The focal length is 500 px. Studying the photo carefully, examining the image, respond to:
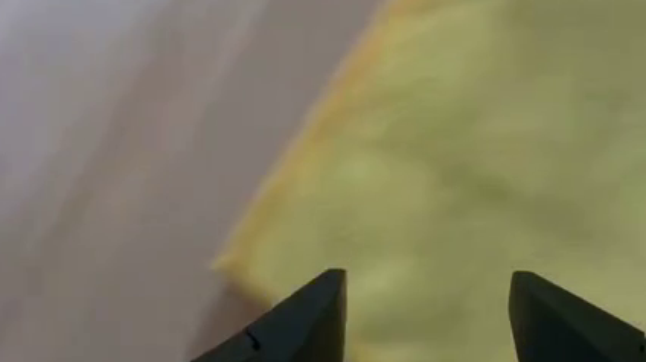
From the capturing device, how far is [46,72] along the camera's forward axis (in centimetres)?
20.7

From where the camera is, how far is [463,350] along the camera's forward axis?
6.10 inches

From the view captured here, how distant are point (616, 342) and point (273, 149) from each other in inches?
5.25

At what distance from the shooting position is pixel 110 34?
202 millimetres

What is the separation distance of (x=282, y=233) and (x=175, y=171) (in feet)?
0.153

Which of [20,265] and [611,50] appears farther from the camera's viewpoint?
[20,265]

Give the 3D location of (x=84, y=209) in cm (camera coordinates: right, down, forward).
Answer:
(-8.8, 1.1, 19.7)

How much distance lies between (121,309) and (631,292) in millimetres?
177

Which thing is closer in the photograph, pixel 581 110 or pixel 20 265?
pixel 581 110

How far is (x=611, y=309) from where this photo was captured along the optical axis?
0.144 m

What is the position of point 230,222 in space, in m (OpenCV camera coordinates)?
(-0.032, 0.015, 0.181)

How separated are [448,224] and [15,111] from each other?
17.1 cm

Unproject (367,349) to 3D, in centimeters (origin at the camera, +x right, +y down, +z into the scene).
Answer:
(1.5, 5.7, 16.3)

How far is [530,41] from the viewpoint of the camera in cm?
16.0

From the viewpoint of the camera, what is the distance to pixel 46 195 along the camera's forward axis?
202 millimetres

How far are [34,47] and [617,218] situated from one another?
8.80 inches

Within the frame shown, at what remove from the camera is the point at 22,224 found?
0.203 metres

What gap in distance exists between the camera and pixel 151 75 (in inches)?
7.70

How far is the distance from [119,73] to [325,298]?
0.484ft

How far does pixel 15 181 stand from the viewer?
206mm
